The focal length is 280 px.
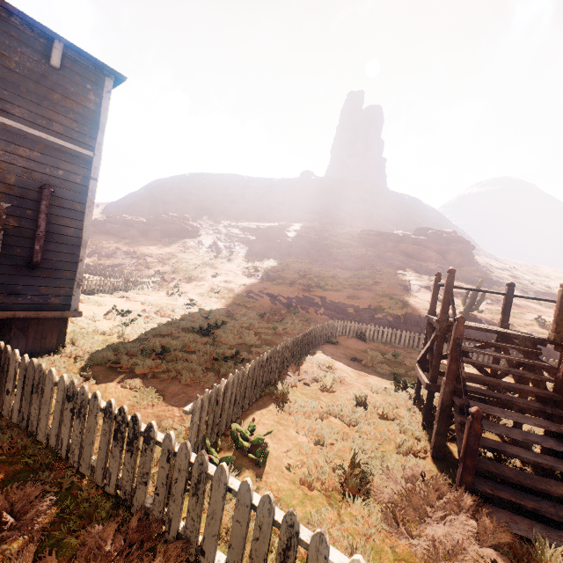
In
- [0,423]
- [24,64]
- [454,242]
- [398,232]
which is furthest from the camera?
[398,232]

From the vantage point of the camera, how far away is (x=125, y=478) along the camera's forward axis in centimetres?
317

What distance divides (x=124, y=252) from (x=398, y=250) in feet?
124

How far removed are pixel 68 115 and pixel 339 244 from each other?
4073cm

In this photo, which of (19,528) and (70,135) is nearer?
(19,528)

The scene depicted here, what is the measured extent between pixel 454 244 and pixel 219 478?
4973 centimetres

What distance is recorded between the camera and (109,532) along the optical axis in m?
2.61

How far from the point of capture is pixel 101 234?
135ft

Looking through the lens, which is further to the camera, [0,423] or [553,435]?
[553,435]

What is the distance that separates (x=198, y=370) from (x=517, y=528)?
6.34 m

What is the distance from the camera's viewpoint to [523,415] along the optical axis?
4.61m

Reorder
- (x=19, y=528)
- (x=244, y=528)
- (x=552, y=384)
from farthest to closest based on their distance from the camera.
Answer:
(x=552, y=384), (x=19, y=528), (x=244, y=528)

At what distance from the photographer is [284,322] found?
17.1 meters

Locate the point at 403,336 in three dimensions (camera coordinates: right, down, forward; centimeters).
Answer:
(677, 306, 1565)

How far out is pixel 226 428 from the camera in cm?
495

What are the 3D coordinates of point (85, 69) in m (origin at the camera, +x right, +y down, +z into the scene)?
(-4.68, -5.08, 6.73)

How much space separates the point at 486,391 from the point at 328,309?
686 inches

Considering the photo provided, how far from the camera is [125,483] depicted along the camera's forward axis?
3.16 meters

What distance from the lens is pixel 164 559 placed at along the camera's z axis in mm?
2420

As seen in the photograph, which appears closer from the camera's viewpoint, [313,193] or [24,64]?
[24,64]

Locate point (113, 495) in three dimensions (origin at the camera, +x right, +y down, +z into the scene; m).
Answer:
(-1.99, 2.54, 3.34)

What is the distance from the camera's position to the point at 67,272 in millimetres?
7012

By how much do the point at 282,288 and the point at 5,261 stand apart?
2047 cm
